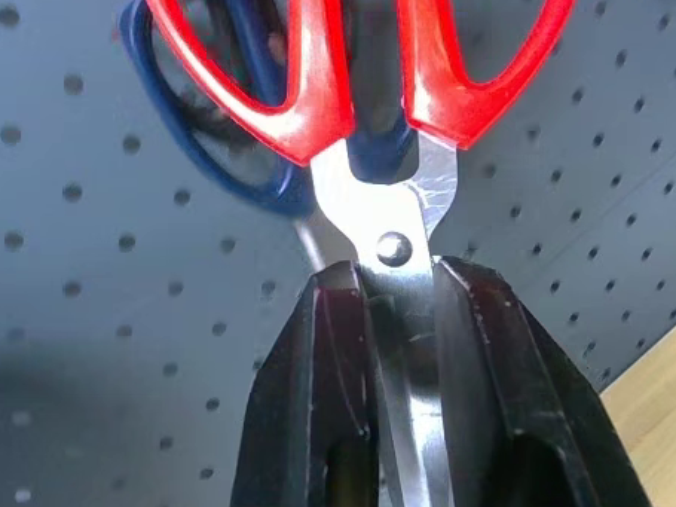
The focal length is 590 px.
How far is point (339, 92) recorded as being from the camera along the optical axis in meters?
0.097

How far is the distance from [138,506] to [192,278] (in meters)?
0.106

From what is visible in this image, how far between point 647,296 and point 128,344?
243mm

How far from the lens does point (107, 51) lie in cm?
17.2

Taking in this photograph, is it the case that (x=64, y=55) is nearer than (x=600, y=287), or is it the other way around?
(x=64, y=55)

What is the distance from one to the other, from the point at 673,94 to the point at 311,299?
23.1cm

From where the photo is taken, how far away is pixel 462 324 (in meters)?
0.084

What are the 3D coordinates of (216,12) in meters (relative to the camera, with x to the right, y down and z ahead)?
(-0.034, -0.067, 0.160)

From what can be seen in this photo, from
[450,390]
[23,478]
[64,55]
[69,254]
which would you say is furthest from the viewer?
[23,478]

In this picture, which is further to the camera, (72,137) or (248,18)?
(72,137)

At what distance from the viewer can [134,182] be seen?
7.49 inches

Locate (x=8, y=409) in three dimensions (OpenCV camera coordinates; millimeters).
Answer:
(-117, 55, 210)

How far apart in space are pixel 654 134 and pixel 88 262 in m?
0.236

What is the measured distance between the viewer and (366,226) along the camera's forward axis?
102mm

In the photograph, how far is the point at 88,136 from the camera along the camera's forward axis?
180mm

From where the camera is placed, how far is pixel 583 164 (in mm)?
244

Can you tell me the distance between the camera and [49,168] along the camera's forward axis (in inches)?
7.13

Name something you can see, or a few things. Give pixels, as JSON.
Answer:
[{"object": "blue-handled scissors", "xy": [195, 92]}]
